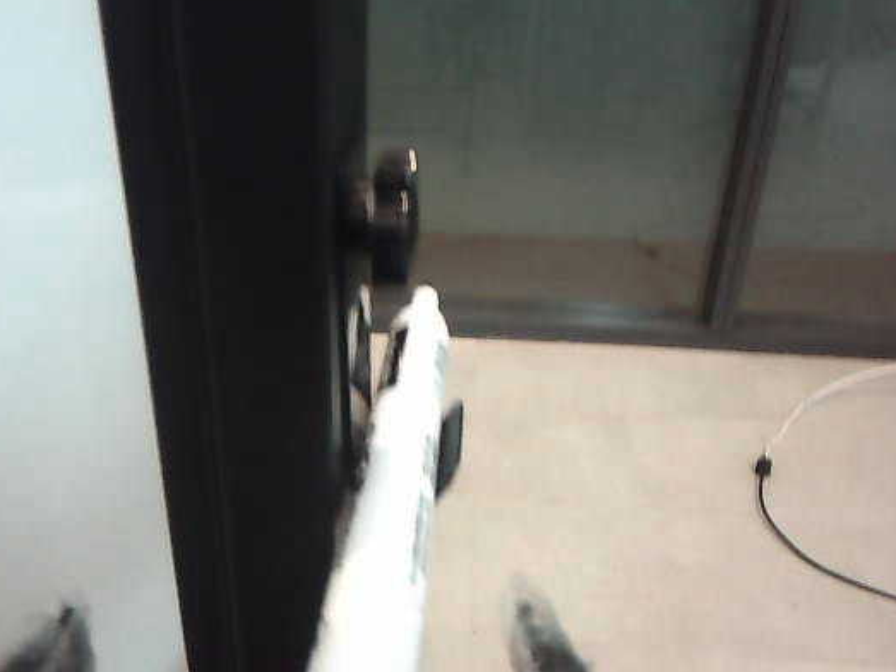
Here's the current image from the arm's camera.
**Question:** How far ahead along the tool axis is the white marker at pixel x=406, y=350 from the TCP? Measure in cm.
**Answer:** About 8.0 cm along the axis.

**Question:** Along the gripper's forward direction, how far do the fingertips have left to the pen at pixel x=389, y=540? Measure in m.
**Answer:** I'd say 0.022 m.

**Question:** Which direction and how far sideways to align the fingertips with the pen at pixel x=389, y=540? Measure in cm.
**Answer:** My estimate is 1.1 cm right.

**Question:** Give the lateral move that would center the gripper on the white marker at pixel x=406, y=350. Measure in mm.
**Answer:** Best guess: 15 mm right.

